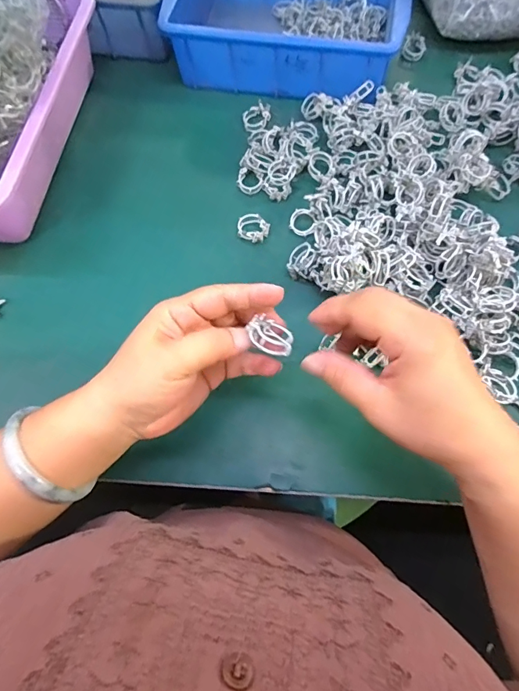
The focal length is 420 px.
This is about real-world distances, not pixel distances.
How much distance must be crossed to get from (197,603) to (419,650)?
0.100 m

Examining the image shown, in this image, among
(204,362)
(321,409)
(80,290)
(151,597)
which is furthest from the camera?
(80,290)

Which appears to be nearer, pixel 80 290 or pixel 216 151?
pixel 80 290

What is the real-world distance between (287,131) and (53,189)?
24.8 cm

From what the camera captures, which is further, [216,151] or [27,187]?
[216,151]

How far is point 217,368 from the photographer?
0.295m

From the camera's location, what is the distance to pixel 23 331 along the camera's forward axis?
0.377 m

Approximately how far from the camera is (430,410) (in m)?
0.208

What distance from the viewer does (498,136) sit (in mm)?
401

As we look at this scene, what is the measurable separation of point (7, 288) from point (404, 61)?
492 mm

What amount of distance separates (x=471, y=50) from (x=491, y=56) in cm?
2.4

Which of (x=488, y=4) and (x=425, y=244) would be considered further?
(x=488, y=4)

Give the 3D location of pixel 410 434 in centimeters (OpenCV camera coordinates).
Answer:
(7.8, 4.5, 21.4)

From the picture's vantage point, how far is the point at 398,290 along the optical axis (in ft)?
1.097

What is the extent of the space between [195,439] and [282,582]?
0.459ft

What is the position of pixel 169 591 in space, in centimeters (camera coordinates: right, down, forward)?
(-4.0, 11.0, 19.7)

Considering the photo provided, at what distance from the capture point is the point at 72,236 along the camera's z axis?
403 mm

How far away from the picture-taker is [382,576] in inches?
9.67

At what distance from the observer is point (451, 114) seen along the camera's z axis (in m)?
0.406

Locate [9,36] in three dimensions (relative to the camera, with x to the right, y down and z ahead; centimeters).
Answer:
(-18.7, -23.2, 30.4)

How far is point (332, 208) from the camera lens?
0.378m

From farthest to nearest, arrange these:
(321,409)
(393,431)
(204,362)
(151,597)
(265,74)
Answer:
(265,74), (321,409), (204,362), (393,431), (151,597)

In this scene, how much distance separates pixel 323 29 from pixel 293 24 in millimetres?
42
